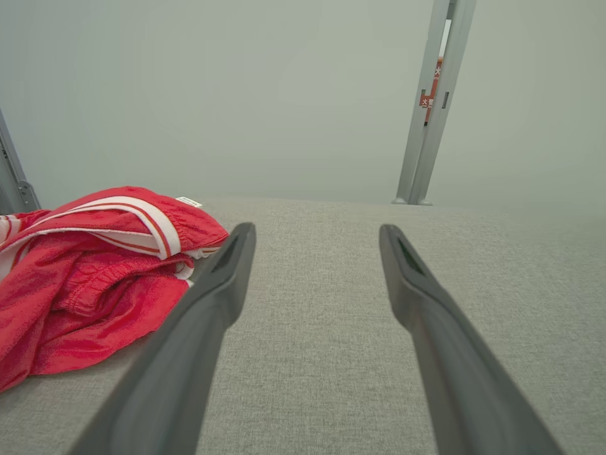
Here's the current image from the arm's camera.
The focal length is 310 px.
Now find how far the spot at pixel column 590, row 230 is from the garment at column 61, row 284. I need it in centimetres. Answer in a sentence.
The straight-line distance between the garment at column 61, row 284 and the spot at pixel column 590, row 230 is 61.0 cm.
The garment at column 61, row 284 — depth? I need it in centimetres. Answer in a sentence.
The garment at column 61, row 284 sits 22.0 cm from the camera.
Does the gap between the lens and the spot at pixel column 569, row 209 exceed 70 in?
no
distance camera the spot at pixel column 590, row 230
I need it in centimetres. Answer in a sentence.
From the viewpoint of this photo, the spot at pixel column 590, row 230 is 41.5 cm away.
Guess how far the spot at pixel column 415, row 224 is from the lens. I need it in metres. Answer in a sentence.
From the lens, the spot at pixel column 415, row 224 is about 0.406 m away.
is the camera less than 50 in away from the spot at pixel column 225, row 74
yes
